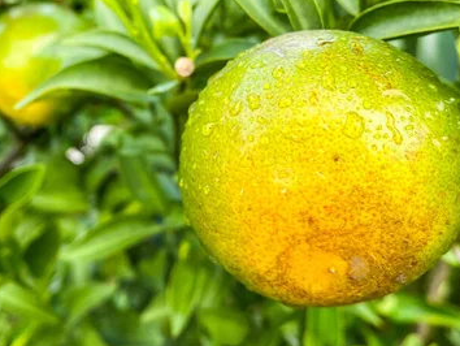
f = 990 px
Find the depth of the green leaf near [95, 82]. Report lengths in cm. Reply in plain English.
The distance between the lens and the green leaf near [95, 82] is 30.7 cm.
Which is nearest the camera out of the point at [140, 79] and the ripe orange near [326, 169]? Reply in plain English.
When the point at [140, 79] and the ripe orange near [326, 169] are compared by distance to the camera, the closer is the ripe orange near [326, 169].
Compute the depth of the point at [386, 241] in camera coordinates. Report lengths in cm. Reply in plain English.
From the lens, the point at [386, 241] is about 23.3 cm away.
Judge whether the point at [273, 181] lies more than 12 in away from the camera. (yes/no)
no
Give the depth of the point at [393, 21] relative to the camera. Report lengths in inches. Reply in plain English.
The estimated depth of the point at [393, 21] from the camera is 10.3 in.
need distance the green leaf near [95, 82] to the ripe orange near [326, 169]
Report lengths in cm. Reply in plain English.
A string stretched from the green leaf near [95, 82] to the ripe orange near [326, 169] would measure 10.1 cm.
